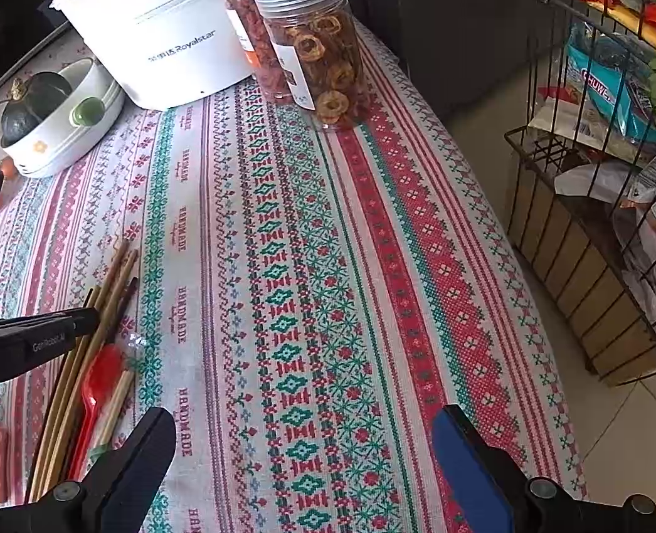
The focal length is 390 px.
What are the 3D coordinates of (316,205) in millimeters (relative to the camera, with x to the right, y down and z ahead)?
(-7, -40, 252)

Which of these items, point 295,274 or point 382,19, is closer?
point 295,274

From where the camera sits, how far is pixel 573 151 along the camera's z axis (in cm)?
30.2

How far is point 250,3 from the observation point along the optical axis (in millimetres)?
230

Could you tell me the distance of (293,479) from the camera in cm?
16.8

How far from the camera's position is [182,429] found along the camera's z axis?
19.3cm

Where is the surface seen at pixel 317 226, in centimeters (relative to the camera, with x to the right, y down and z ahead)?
(-0.7, -2.6, 24.3)

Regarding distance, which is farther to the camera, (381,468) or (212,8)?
(212,8)

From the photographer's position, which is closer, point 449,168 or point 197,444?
point 197,444

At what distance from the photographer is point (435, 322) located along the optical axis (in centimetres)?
19.1

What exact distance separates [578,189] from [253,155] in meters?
0.290

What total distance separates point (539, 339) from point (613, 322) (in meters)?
0.227

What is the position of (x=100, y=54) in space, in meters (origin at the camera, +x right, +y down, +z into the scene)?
(-0.221, -0.222, 0.297)

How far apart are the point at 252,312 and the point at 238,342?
0.063 feet

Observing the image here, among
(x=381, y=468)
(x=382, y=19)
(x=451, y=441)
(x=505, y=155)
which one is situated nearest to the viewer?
(x=451, y=441)

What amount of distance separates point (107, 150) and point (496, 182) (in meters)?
0.566

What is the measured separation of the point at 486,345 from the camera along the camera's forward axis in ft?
0.578

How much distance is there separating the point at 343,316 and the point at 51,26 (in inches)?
24.11

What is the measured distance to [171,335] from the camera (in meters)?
0.227

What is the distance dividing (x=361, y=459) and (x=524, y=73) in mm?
882

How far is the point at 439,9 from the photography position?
466 mm

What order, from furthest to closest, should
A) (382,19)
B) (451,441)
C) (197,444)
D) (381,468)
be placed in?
(382,19), (197,444), (381,468), (451,441)

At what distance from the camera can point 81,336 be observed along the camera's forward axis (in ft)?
0.712
